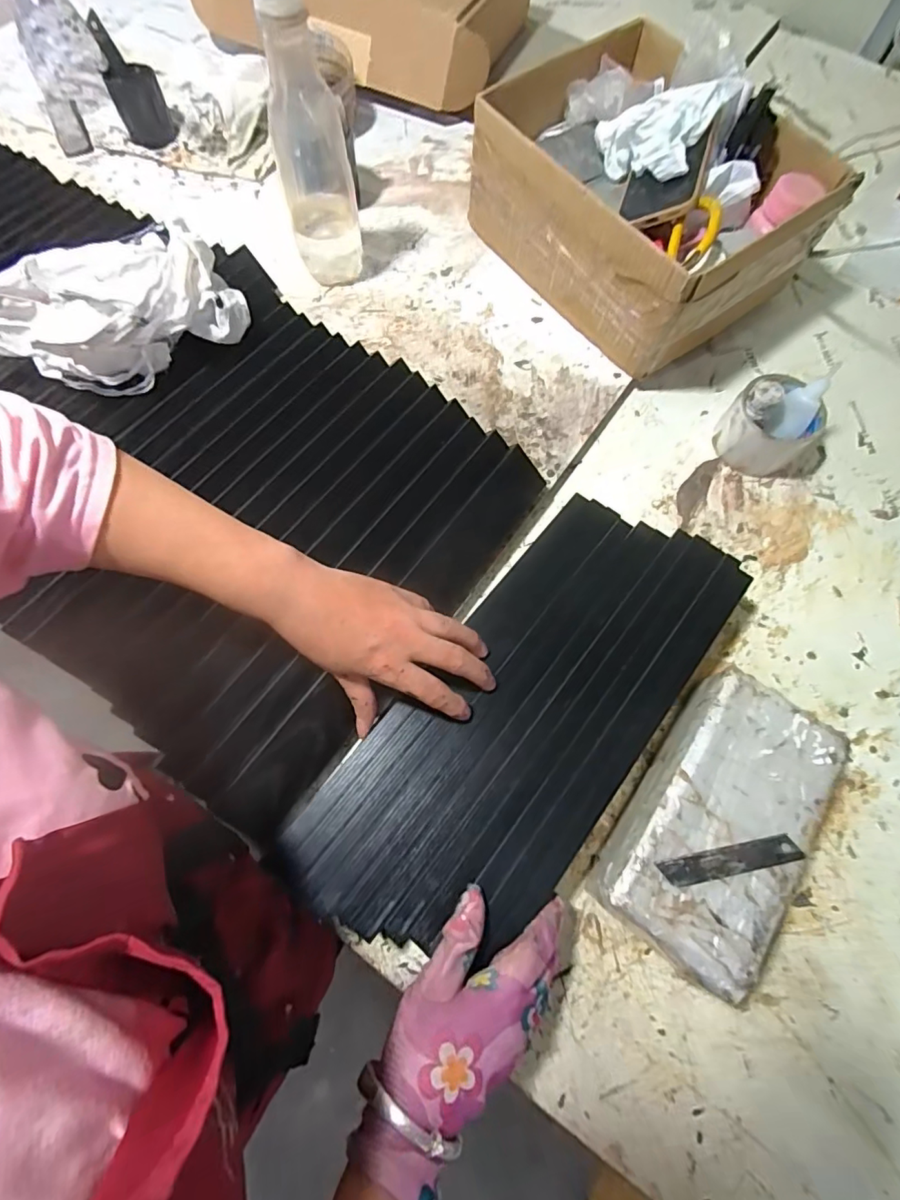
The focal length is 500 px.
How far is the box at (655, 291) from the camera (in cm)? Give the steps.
Edge pixels: (516, 74), (766, 299)
Real size ≈ 37.0 cm
Size in pixels = √((766 - 516)² + (299 - 74)²) = 336 px
Distance = focal length · real size / size in pixels = 500 · 37.0 / 336 = 55.1 cm
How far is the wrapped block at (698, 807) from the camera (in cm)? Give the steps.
Edge pixels: (800, 708), (661, 954)
Real size ≈ 21.5 cm
Size in pixels = √((800 - 661)² + (954 - 708)²) = 283 px
Distance = focal length · real size / size in pixels = 500 · 21.5 / 283 = 38.0 cm
